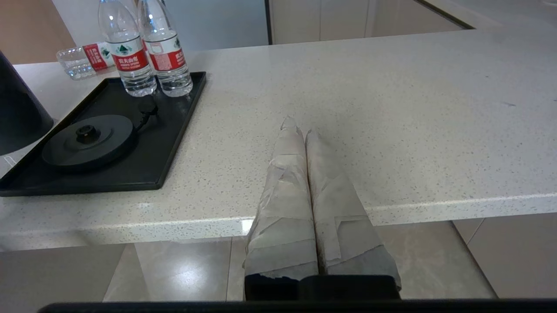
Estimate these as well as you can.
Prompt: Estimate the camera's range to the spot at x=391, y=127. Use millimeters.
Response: 468 mm

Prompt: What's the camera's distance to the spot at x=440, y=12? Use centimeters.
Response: 104.8 cm

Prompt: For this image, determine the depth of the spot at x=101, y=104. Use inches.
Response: 23.0 in

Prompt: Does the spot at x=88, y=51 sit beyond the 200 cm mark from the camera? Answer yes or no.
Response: No

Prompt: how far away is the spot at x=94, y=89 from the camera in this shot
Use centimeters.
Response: 61.3 cm

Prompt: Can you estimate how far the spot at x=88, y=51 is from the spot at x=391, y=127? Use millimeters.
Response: 730 mm

